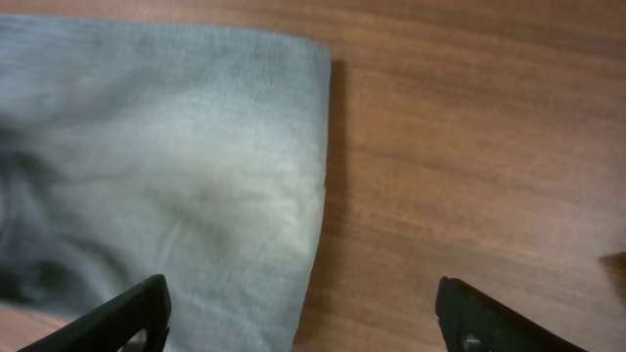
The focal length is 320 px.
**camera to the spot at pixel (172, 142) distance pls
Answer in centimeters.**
26.4 centimetres

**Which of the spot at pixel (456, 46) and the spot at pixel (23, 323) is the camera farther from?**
the spot at pixel (23, 323)

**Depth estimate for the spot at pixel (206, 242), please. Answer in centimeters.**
26.5 centimetres

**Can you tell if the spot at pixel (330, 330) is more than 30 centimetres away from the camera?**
no

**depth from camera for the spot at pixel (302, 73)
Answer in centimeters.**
24.4 centimetres

